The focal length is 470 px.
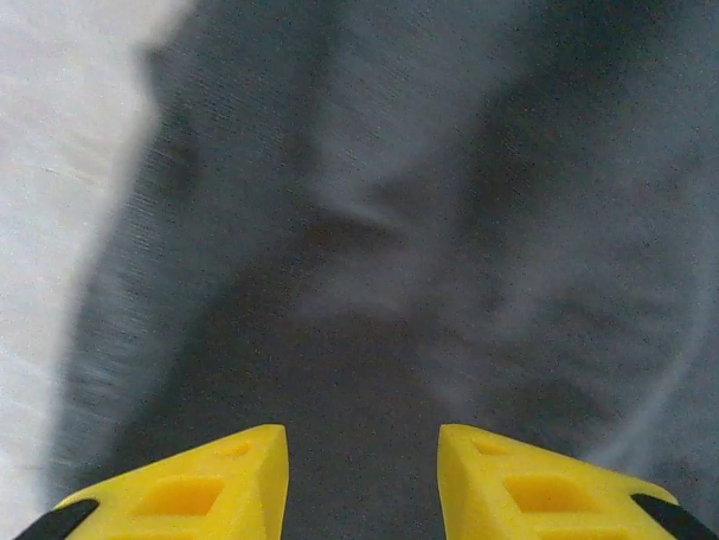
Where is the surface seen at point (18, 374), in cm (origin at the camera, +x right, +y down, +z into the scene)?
(-9.8, 3.0, 13.1)

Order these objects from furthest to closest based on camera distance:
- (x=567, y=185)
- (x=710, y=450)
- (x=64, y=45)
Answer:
(x=710, y=450)
(x=567, y=185)
(x=64, y=45)

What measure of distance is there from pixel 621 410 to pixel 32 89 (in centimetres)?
19.9

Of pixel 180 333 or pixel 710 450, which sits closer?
pixel 180 333

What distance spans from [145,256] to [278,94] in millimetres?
57

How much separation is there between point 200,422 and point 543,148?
0.130 metres

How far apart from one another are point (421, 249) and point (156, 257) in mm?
74

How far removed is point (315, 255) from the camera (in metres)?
0.133

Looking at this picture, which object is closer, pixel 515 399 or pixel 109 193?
pixel 109 193

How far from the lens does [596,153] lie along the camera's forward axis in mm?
135

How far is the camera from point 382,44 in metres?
0.121

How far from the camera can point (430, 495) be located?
0.157 metres

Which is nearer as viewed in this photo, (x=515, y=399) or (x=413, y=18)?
(x=413, y=18)

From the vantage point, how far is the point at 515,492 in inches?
2.74

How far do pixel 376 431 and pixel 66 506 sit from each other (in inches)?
3.95

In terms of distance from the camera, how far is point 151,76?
117 millimetres

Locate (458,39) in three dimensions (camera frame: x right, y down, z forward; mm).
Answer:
(26, -61, 123)

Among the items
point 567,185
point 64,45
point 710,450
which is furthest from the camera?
point 710,450

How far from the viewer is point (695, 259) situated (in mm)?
147

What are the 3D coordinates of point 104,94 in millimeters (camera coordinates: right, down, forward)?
(-64, -44, 116)

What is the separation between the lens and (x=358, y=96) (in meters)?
0.124

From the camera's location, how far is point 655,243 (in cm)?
14.4

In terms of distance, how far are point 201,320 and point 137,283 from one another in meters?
0.020
